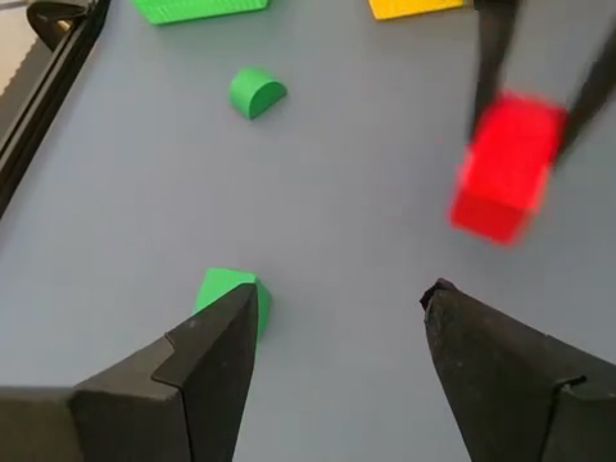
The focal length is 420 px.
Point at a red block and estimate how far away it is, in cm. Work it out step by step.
Pixel: (506, 168)
Opposite edges: (485, 235), (530, 99)
Size in the image = √((530 − 485)² + (235 − 99)²) = 143 px
Real size ≈ 5.9 cm
Distance = focal length × real size ÷ size in the image = 420 × 5.9 ÷ 143 = 17.3 cm
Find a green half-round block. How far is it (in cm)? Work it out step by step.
Pixel: (257, 90)
Opposite edges: (234, 104), (271, 77)
Size in the image = √((271 − 234)² + (104 − 77)²) = 46 px
Real size ≈ 3.6 cm
Distance = focal length × real size ÷ size in the image = 420 × 3.6 ÷ 46 = 32.9 cm
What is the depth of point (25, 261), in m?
0.31
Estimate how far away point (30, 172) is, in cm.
35.8
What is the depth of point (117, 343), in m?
0.26
